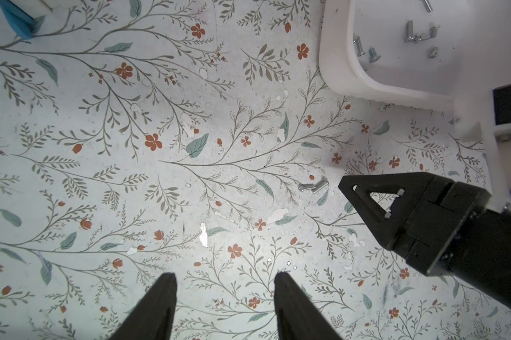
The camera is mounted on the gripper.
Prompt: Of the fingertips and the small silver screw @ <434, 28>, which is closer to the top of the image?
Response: the small silver screw @ <434, 28>

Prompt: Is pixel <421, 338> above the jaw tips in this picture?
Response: no

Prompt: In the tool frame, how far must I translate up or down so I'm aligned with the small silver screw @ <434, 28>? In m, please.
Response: up: 0.129 m

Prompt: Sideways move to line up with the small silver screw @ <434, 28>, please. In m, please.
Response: right: 0.262 m

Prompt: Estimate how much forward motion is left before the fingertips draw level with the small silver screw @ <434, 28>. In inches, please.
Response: ~9.3 in

